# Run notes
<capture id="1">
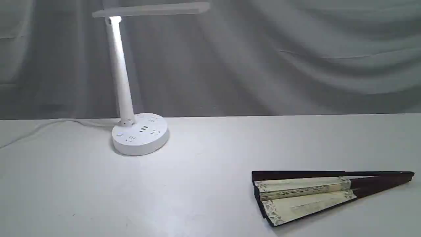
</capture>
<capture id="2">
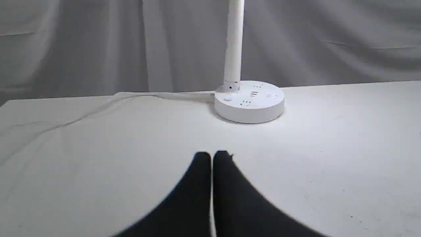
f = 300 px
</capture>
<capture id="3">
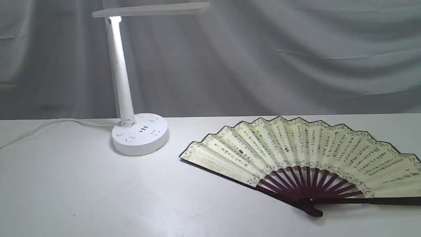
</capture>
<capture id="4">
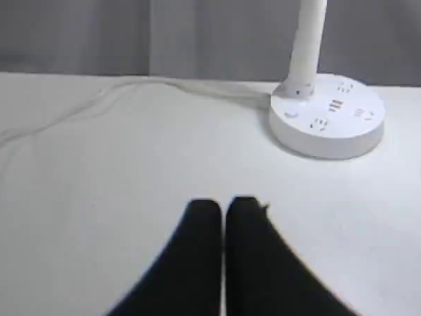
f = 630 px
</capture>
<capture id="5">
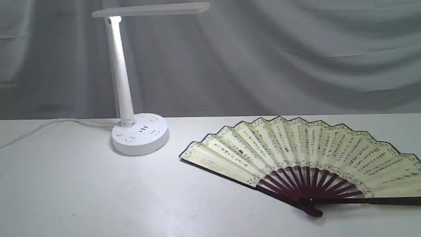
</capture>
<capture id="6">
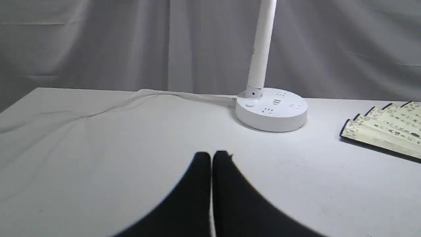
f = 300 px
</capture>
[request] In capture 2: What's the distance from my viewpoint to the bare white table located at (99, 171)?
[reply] Approximately 17.6 inches.
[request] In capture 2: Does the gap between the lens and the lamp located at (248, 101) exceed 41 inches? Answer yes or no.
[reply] no
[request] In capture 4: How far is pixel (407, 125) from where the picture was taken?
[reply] It's roughly 31.8 inches from the lens.
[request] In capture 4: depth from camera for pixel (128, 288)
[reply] Estimated at 23.9 inches.
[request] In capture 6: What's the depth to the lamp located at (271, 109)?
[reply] That's 22.6 inches.
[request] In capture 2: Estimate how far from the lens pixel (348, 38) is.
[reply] The depth is 56.9 inches.
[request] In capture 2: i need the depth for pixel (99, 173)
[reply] Around 17.5 inches.
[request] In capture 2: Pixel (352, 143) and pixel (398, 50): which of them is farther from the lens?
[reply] Looks like pixel (398, 50).
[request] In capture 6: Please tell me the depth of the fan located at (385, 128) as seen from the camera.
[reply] I'd say 22.5 inches.
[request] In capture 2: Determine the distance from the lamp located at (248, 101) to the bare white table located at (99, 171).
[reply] Roughly 11.5 inches.
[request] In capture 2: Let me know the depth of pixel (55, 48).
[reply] About 55.2 inches.
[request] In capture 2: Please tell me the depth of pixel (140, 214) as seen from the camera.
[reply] It's about 14.5 inches away.
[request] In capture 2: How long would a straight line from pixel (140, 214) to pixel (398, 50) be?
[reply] I get 61.3 inches.
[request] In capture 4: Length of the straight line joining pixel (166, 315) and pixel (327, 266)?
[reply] Around 22.4 inches, point to point.
